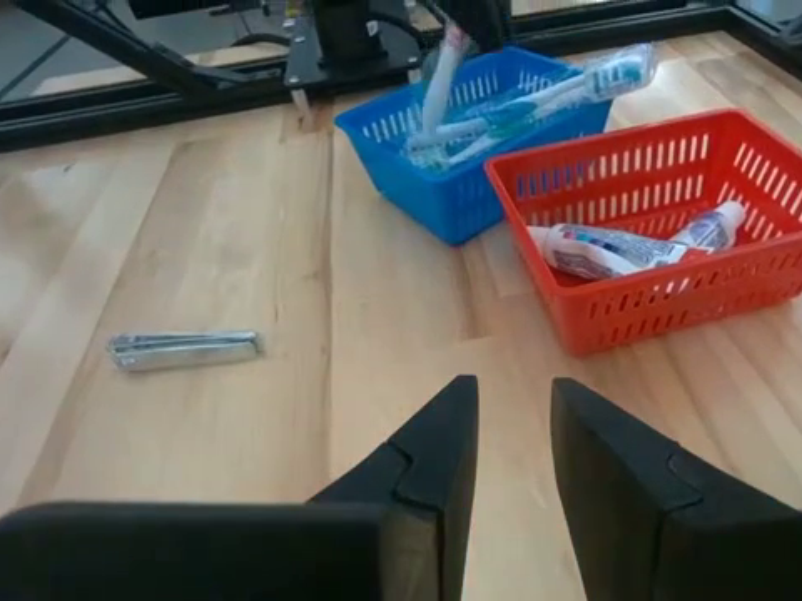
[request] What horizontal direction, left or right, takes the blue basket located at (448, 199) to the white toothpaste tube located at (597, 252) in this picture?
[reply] right
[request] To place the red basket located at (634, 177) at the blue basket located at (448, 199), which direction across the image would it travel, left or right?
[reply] left
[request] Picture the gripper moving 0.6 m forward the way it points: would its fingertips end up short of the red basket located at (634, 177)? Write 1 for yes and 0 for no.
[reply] 0
